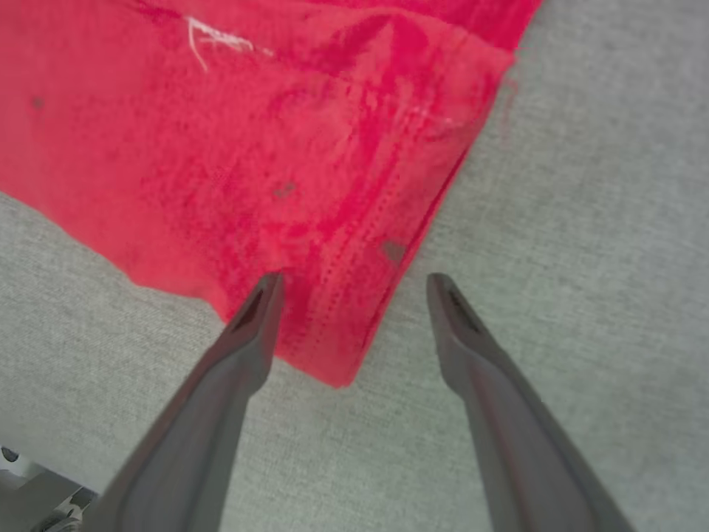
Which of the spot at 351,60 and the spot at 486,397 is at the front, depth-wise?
The spot at 486,397.
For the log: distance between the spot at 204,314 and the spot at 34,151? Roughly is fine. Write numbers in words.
Eight centimetres.
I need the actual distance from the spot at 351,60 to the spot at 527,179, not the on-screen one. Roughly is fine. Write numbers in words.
Six centimetres.
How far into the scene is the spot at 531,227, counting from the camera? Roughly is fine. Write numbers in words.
Eleven centimetres.
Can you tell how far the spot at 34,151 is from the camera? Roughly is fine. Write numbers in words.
Twelve centimetres.
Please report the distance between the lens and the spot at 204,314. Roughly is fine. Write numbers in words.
Twelve centimetres.
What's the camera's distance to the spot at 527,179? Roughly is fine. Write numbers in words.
Eleven centimetres.
